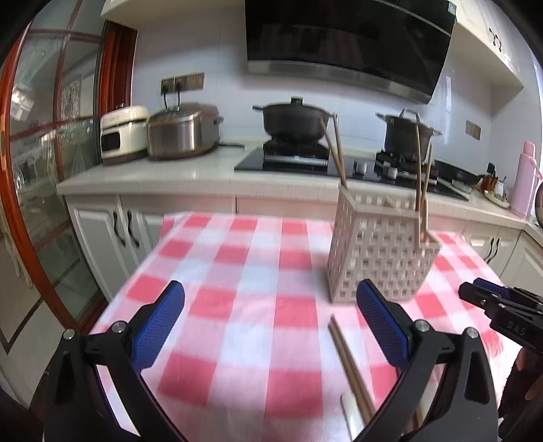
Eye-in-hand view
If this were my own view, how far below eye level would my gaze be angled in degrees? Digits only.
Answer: 27
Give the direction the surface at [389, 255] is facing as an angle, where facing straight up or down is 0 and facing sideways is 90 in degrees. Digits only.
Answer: 90
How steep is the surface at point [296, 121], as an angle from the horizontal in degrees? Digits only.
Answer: 77
